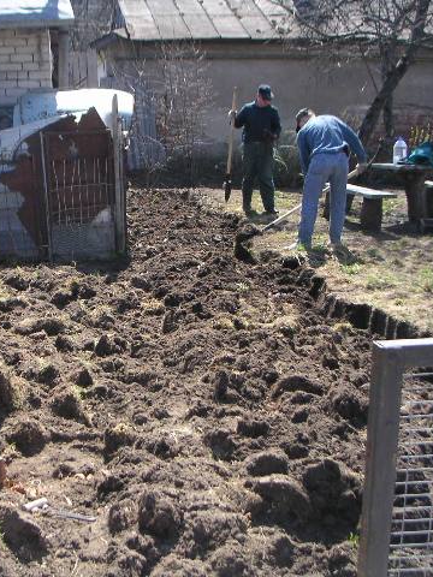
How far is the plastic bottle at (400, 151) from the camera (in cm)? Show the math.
Opposite edges: (401, 136), (399, 163)
Physical size ~ 37.6 cm
Size in pixels = sqrt((401 - 399)**2 + (163 - 136)**2) = 27 px
Focal length ~ 810 px
Distance from the camera = focal length * physical size / size in pixels = 810 * 37.6 / 27 = 1128.0 cm
